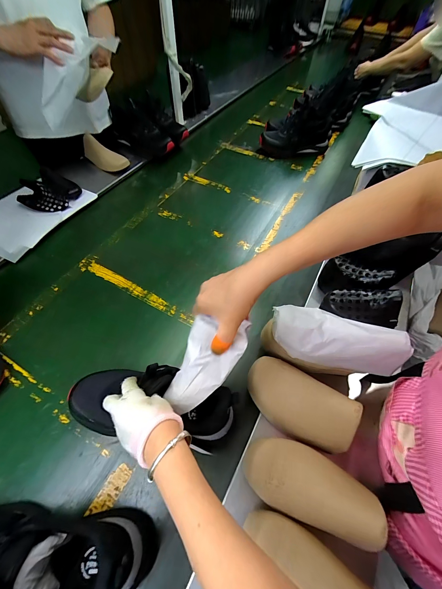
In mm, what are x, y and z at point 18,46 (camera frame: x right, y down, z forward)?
(-569, -698, 688)

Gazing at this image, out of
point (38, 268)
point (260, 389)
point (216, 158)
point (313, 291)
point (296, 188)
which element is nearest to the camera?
point (260, 389)

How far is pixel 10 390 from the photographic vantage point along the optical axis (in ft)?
1.666

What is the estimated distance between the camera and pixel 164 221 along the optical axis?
825 millimetres

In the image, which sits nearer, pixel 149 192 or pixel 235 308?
pixel 235 308

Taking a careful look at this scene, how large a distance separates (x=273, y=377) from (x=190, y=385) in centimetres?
17.0

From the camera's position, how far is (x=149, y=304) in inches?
24.93

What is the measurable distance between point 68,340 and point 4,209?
55.4 cm

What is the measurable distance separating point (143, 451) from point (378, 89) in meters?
1.828

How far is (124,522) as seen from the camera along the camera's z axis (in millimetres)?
368

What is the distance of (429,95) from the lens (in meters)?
0.679

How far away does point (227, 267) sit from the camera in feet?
2.376

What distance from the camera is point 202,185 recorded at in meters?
0.949

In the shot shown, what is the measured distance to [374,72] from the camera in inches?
47.93

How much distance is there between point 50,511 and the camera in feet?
1.320

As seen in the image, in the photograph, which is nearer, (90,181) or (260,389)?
(260,389)

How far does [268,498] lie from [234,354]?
22.5 cm

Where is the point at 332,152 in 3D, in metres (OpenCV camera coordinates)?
(0.461, -0.591, 1.014)

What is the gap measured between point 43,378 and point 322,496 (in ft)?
1.832

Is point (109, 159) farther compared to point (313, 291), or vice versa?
point (109, 159)

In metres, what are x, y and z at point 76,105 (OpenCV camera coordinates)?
(-0.523, -0.681, 0.883)

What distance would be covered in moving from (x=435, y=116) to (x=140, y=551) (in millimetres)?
1179

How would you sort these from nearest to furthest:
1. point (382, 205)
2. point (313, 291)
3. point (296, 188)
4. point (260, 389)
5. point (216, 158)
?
point (382, 205), point (260, 389), point (313, 291), point (296, 188), point (216, 158)
